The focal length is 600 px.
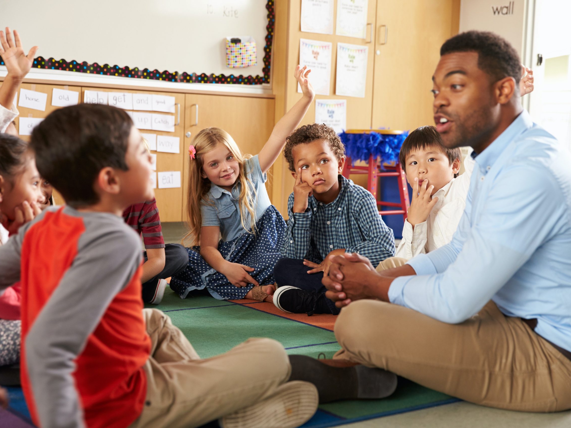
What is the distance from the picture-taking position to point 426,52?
5025 millimetres

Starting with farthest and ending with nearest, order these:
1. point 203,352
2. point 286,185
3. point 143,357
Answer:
1. point 286,185
2. point 203,352
3. point 143,357

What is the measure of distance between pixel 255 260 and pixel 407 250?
29.0 inches

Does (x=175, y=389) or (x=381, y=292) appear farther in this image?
(x=381, y=292)

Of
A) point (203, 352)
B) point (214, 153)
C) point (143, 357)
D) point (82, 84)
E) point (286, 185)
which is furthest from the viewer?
point (286, 185)

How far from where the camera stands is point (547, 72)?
6097mm

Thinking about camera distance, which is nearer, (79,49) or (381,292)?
(381,292)

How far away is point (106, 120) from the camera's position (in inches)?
34.4

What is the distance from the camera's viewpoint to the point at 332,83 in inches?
181

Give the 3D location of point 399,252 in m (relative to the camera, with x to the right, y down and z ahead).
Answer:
(0.39, 0.13, 2.04)

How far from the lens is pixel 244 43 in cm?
430

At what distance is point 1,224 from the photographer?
145 cm

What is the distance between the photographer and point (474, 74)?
1.22 meters

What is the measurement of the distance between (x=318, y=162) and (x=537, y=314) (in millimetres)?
1097

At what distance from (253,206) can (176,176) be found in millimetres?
1723

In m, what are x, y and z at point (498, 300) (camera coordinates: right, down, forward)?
(0.45, 0.18, 1.27)

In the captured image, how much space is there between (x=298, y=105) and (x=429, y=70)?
295 cm

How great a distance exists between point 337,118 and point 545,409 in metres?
3.62

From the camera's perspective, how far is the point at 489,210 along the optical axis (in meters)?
1.12

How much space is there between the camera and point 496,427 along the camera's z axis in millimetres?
1173

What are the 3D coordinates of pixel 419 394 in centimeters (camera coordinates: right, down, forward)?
(30, 40, 134)

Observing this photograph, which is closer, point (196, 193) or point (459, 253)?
point (459, 253)

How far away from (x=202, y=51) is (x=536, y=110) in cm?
259
